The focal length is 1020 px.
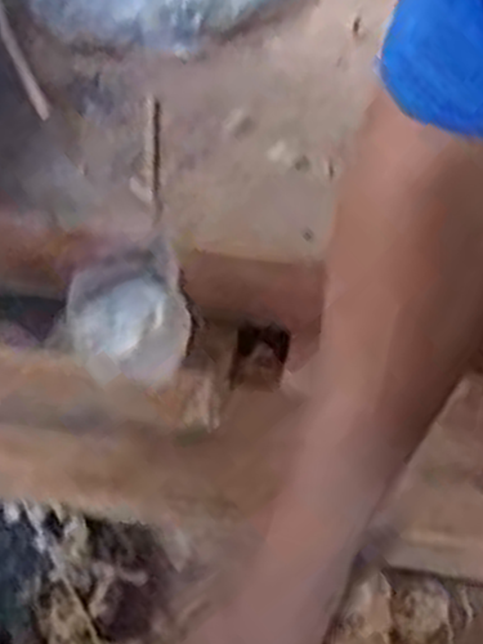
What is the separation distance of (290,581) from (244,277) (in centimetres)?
13.7

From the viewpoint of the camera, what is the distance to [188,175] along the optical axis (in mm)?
478

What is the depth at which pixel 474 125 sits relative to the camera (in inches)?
13.08

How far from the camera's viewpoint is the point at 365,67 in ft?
1.693

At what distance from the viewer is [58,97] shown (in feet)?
1.686

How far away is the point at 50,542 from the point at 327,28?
35.5 cm

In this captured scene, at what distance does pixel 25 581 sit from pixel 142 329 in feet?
0.789

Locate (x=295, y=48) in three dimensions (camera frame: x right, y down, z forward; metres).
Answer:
(0.029, -0.141, 0.533)

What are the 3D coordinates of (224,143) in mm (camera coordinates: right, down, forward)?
(-7, -84, 489)

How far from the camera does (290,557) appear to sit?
1.407 ft

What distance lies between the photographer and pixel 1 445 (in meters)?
0.596

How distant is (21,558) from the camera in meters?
0.653

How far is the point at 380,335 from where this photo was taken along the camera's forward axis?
1.278ft

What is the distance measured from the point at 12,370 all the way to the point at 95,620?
19.4 centimetres

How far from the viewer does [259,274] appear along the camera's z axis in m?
0.467

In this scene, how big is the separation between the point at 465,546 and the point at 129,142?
307 mm

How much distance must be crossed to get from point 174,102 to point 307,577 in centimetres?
23.5

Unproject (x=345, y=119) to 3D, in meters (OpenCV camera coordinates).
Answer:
(0.051, -0.097, 0.490)
